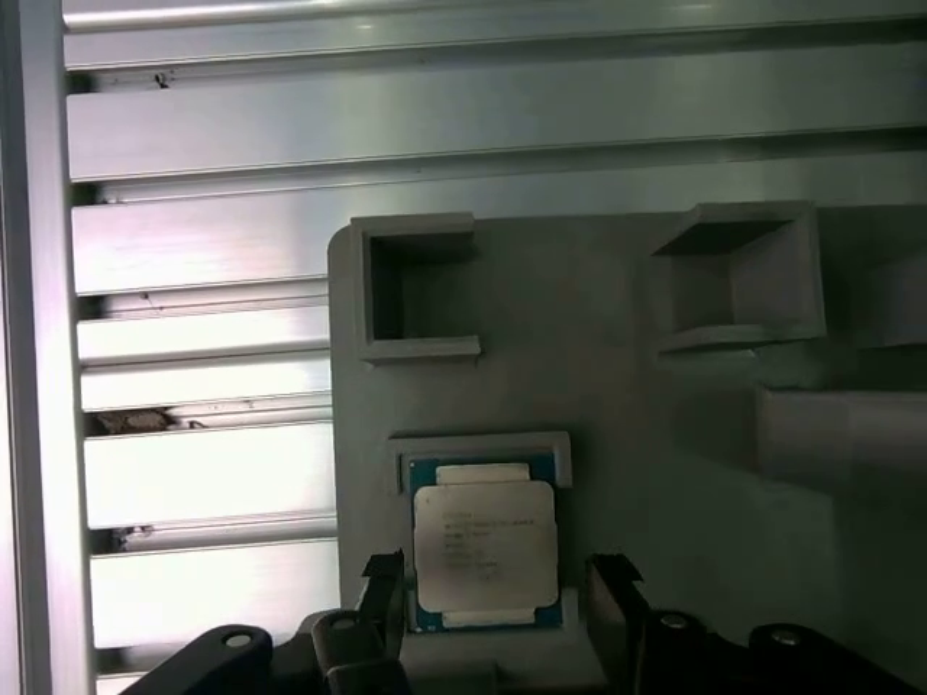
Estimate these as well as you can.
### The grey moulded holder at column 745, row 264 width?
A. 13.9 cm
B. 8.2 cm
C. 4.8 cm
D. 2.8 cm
C

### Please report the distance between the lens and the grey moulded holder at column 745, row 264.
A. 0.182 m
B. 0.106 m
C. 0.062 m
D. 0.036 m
A

